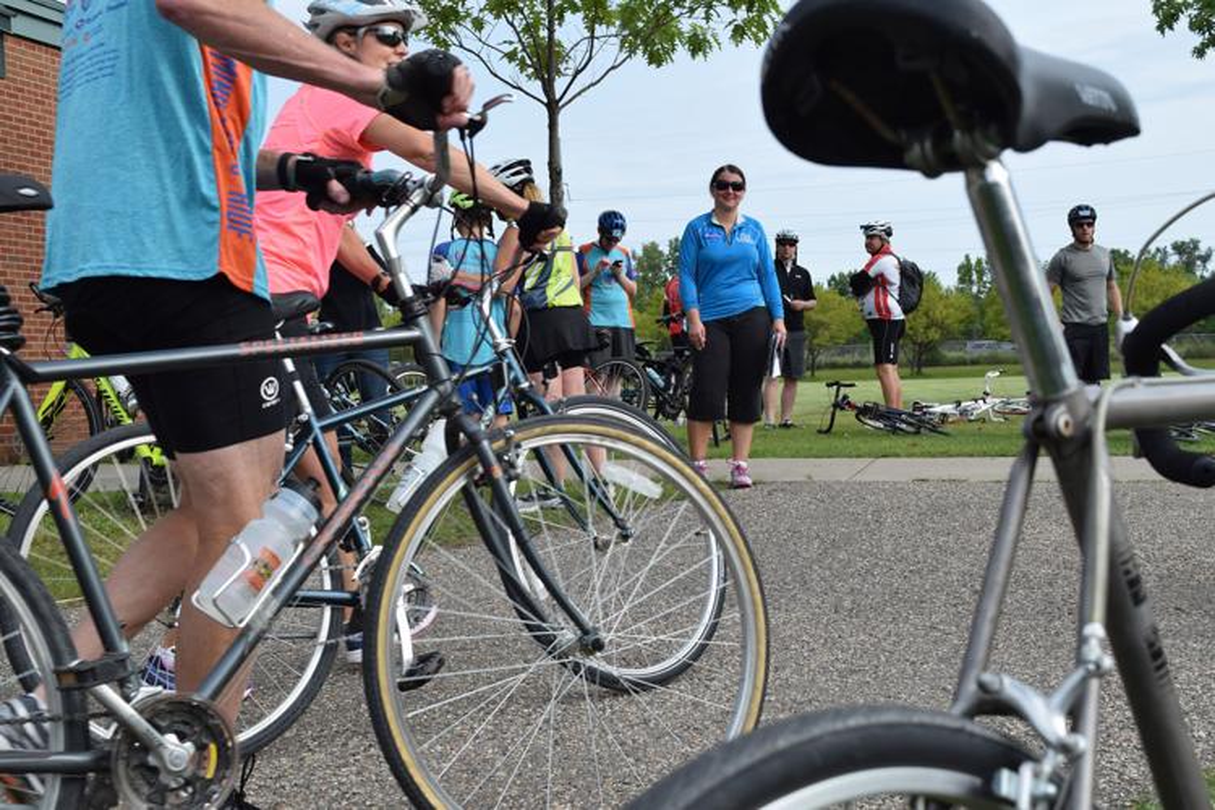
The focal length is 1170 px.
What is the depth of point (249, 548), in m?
2.19
